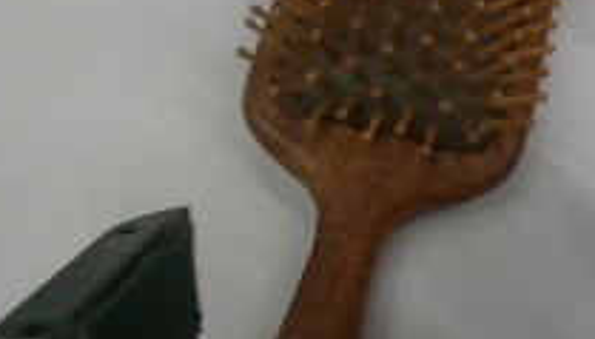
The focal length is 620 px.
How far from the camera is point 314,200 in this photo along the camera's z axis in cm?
16.8

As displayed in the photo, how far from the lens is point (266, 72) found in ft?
0.584

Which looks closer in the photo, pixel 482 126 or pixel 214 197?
pixel 482 126

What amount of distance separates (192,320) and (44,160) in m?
0.119

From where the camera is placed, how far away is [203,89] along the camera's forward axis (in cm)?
19.9

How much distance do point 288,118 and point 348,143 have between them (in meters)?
0.018

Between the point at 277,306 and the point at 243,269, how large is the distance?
1.4cm

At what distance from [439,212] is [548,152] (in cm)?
3.9

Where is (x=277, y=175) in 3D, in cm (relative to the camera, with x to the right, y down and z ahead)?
(-0.5, 0.2, 18.6)

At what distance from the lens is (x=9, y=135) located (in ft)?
0.655

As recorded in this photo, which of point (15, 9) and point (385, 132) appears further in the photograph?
point (15, 9)

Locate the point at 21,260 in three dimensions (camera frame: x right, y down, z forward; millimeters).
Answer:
(-76, 26, 183)

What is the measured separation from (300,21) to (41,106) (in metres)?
0.086

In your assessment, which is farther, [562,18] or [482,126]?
[562,18]

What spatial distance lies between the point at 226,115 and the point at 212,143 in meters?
0.010

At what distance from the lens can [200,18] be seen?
0.210 metres

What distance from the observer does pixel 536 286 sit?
0.164 meters

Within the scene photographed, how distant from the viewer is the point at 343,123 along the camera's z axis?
0.552ft

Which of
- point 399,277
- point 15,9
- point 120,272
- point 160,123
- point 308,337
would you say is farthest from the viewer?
point 15,9

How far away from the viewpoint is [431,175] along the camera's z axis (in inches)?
6.43

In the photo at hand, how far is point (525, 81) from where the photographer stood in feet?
0.546

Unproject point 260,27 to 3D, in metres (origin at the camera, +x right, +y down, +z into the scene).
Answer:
(-0.011, -0.045, 0.202)

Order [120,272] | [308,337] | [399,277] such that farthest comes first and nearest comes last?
[399,277] > [308,337] > [120,272]
